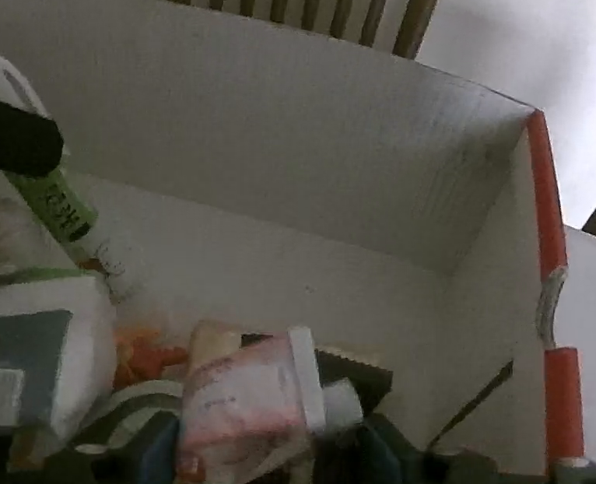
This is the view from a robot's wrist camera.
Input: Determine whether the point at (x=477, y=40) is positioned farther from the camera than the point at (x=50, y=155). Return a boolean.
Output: True
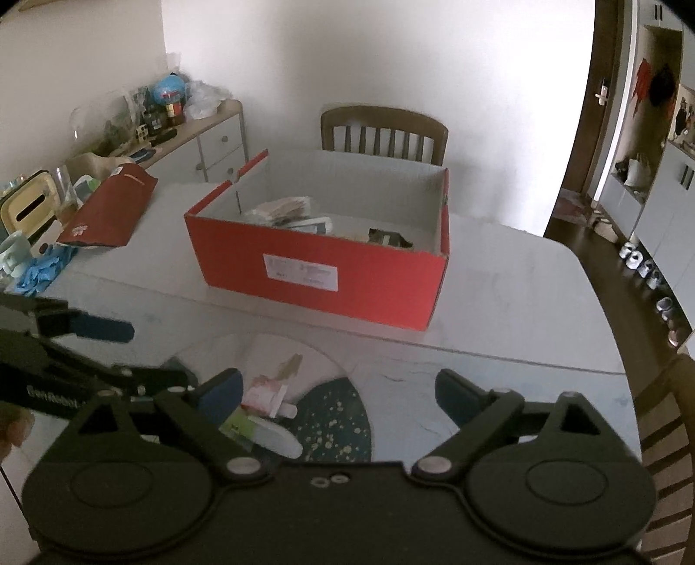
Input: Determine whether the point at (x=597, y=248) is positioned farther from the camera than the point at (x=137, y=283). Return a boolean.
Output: True
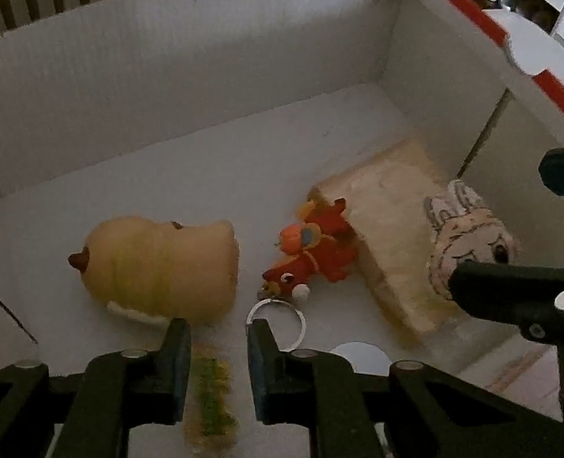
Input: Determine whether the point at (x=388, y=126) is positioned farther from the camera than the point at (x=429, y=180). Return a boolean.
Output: True
